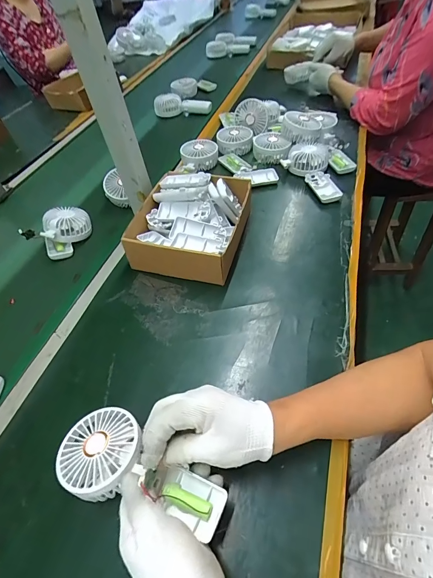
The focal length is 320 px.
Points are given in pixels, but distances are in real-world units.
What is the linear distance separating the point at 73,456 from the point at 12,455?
0.104m

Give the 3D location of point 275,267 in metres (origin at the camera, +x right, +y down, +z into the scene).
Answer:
(0.101, -0.036, 0.539)

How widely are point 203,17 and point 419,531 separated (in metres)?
2.058

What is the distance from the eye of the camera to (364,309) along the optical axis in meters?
1.322

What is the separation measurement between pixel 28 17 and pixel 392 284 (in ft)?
5.930

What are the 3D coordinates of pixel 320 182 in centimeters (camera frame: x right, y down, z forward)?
(22.0, -22.5, 67.3)

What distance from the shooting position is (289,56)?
111.2 centimetres

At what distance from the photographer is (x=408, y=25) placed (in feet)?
2.427

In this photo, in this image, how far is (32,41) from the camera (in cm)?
127.9

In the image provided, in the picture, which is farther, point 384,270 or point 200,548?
point 384,270

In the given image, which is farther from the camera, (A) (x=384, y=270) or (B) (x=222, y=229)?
(A) (x=384, y=270)

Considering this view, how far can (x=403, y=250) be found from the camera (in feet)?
4.999

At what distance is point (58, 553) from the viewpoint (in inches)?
12.72

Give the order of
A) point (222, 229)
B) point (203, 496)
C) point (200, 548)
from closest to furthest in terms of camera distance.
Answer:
point (200, 548)
point (203, 496)
point (222, 229)

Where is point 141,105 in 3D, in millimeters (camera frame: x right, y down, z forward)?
(-248, -609, 1054)

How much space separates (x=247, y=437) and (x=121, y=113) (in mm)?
495

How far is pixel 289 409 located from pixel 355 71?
3.802 feet

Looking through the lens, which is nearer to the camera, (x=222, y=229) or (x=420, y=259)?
(x=222, y=229)

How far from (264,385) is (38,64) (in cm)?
149.2

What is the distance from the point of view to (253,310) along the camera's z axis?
19.18 inches

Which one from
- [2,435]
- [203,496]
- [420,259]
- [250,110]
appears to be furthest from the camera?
[420,259]

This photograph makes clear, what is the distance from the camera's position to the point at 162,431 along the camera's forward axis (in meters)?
0.293

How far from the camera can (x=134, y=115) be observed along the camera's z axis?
42.40 inches
